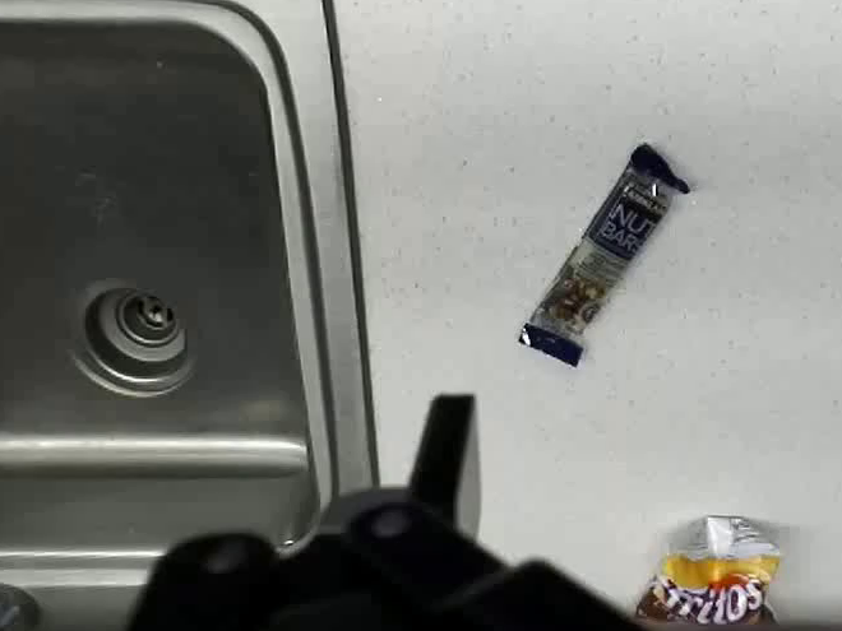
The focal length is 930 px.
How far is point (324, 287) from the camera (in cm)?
64.8
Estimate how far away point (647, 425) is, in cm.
70.9
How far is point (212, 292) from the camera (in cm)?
79.3
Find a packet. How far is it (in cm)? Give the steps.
Pixel: (706, 592)
Endpoints: (661, 565), (773, 575)
Size in pixels = √((773 - 661)² + (575 - 565)²) = 112 px
Physical size ≈ 9.0 cm
Depth = focal length × physical size / size in pixels = 930 × 9.0 / 112 = 74.7 cm
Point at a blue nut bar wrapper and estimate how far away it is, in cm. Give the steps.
Pixel: (627, 218)
Endpoints: (546, 354), (666, 163)
Size in pixels = √((666 - 546)² + (354 - 163)²) = 226 px
Physical size ≈ 16.2 cm
Depth = focal length × physical size / size in pixels = 930 × 16.2 / 226 = 66.7 cm
